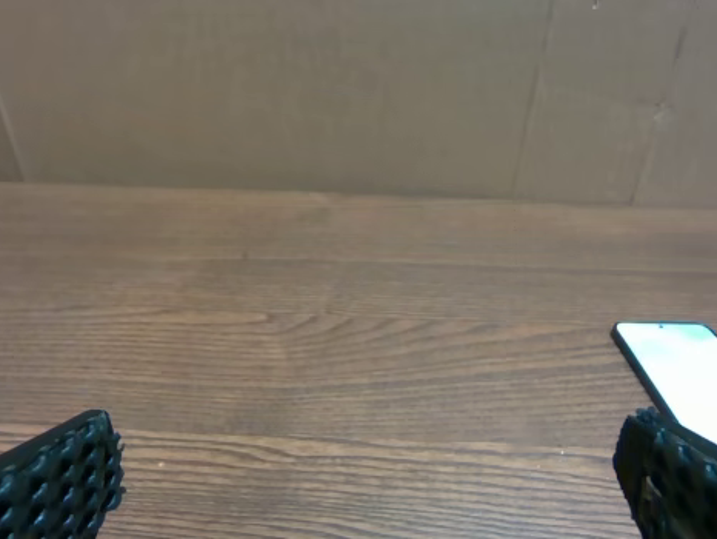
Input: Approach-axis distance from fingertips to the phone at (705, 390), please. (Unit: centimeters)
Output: Roughly 18.3 centimeters.
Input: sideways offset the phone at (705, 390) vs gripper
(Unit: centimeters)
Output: 22.5 centimeters to the right.
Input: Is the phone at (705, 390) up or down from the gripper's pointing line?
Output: Down.
